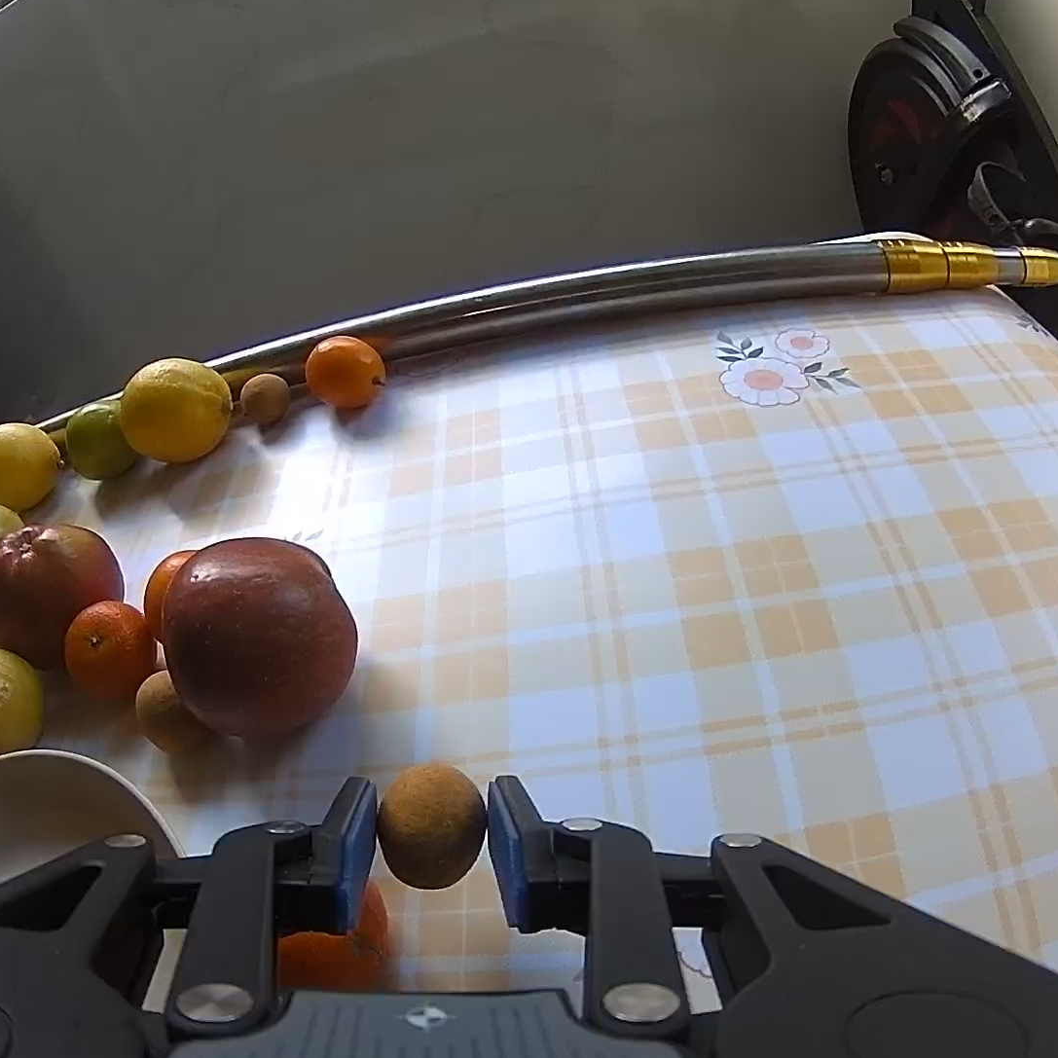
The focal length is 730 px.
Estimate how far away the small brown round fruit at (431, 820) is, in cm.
14.5
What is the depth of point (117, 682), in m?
0.260
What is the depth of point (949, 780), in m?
0.160
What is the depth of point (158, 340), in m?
1.439
